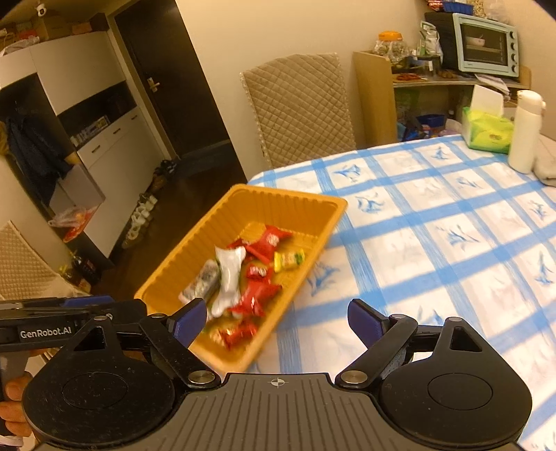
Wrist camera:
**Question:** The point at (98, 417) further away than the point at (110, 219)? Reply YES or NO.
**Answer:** NO.

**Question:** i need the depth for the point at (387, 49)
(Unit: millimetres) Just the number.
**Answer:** 844

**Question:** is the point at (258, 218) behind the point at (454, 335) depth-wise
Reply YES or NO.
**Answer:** YES.

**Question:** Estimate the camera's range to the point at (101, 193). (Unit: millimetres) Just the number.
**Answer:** 1769

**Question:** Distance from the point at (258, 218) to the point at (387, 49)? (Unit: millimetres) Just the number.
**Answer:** 1037

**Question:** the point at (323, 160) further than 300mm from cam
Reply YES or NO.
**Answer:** YES.

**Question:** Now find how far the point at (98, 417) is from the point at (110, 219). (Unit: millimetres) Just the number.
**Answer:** 2281

